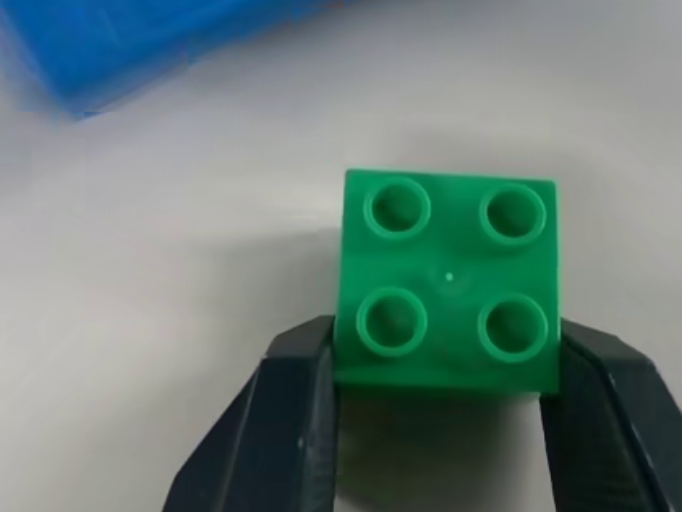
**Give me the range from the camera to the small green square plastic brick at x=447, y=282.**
about 0.09 m

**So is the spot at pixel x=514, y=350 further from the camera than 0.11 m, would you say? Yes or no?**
no

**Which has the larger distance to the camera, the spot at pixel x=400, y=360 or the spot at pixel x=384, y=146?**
the spot at pixel x=384, y=146

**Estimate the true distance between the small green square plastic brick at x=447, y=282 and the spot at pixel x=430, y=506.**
about 0.03 m

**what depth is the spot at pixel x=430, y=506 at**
about 0.09 m

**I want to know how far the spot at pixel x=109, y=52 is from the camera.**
about 0.10 m

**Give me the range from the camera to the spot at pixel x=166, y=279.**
about 0.11 m

